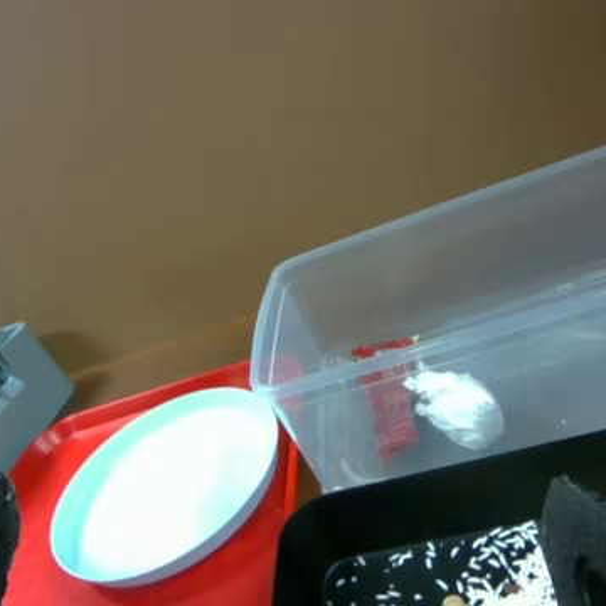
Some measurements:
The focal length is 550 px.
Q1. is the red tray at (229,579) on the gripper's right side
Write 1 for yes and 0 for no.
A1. 0

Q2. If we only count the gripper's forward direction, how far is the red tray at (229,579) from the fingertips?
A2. It's 15.1 cm.

